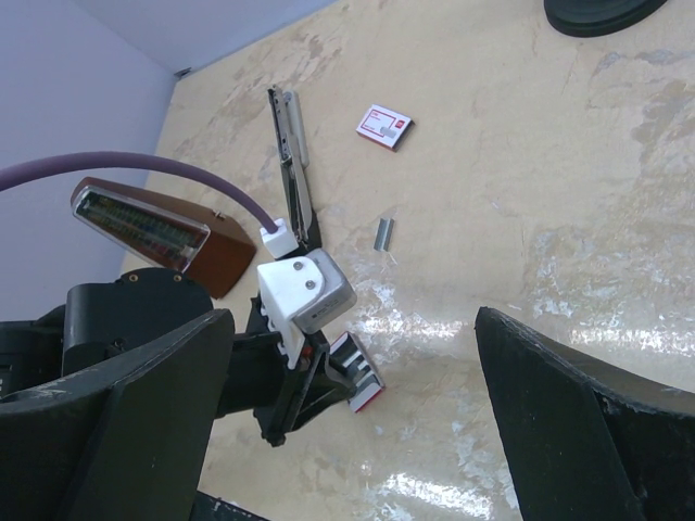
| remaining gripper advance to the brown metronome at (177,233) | 27.7 cm |
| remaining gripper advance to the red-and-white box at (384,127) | 35.7 cm |
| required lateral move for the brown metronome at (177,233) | left |
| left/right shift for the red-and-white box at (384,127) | right 3.4 cm |
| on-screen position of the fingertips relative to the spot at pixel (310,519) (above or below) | above |
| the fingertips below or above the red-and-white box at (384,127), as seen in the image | below |
